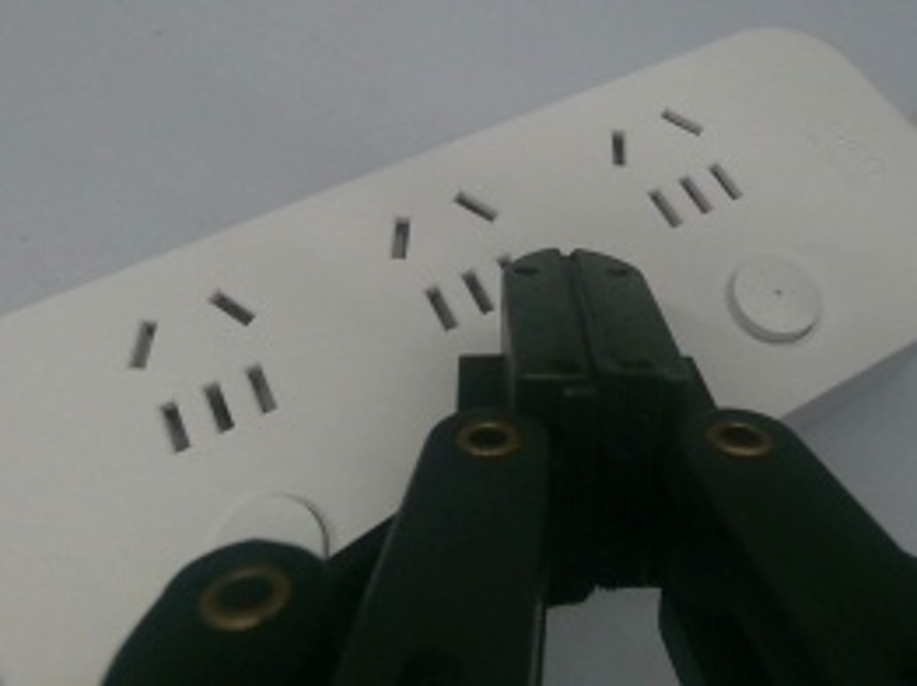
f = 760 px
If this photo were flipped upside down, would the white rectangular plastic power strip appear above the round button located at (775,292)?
Yes
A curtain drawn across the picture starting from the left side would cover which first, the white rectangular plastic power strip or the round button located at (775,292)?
The white rectangular plastic power strip
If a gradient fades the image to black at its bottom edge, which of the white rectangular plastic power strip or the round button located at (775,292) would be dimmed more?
The white rectangular plastic power strip
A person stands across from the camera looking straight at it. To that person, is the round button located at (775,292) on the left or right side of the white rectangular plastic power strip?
Left
